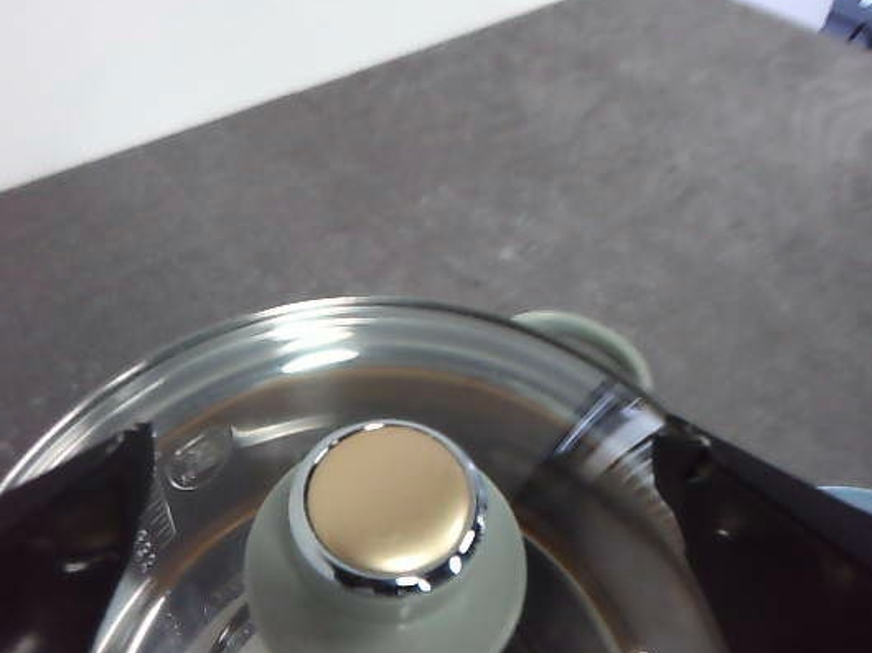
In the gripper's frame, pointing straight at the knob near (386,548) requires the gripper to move down.
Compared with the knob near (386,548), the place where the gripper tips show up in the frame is higher.
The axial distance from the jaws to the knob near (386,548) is 3 cm.
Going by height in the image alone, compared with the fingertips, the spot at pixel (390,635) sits lower.
